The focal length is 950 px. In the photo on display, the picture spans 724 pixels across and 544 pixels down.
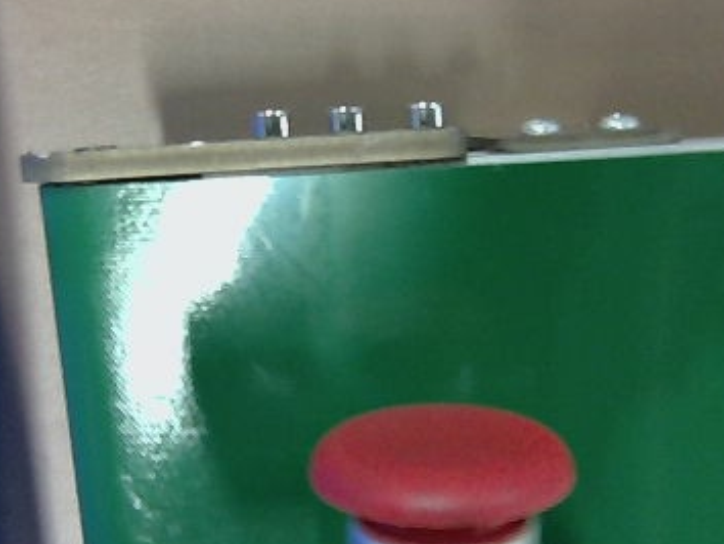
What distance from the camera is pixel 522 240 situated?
0.568 feet

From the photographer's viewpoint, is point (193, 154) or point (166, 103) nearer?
point (193, 154)

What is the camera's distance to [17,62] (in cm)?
23.6

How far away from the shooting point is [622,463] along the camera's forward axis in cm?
18.1

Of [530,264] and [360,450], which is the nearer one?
[360,450]

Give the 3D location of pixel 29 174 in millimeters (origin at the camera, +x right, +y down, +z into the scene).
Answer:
(-60, -18, 172)

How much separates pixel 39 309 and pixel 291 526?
0.337 ft

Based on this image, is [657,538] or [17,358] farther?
[17,358]

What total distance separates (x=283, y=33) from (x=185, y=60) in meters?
0.025

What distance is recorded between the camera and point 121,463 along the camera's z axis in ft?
0.589

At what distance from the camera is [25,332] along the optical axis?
24.8cm

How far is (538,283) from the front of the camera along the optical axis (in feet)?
0.573

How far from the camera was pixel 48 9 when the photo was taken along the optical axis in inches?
9.20

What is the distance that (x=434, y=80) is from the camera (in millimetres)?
236

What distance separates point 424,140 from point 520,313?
0.121ft

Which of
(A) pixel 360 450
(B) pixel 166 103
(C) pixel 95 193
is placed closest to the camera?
(A) pixel 360 450

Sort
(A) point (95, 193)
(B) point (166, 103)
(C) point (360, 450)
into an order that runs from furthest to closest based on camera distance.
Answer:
(B) point (166, 103), (A) point (95, 193), (C) point (360, 450)

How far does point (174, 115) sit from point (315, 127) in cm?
3.5

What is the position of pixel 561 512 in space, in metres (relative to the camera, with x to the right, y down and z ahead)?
(0.038, 0.046, 0.182)

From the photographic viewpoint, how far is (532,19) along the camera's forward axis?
0.234 m

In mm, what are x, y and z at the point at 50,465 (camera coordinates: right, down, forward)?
(-83, 52, 254)

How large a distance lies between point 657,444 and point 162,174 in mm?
105

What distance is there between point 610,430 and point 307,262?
0.066 metres
